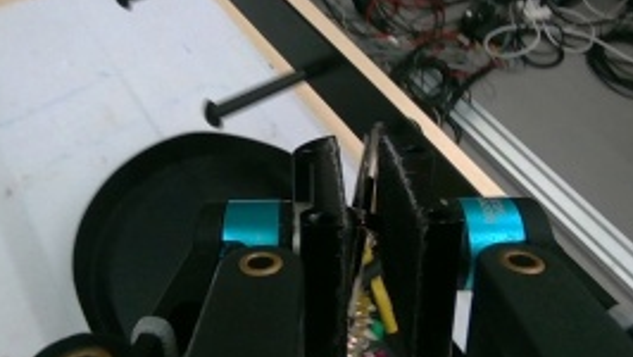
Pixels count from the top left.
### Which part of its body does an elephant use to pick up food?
An elephant picks up food with its trunk.

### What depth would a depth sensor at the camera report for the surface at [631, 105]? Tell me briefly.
Roughly 4.1 feet.

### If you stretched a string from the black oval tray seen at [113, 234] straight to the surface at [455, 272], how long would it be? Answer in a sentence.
It's about 1.0 feet.

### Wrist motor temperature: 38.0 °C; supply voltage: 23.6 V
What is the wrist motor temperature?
38.0 °C

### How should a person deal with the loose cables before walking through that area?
Bundle them and move them aside.

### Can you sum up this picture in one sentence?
A black robotic gripper with teal parts is held over a white work surface with a round black pan-like object on it, and a tangle of cables lies on the floor to the right.

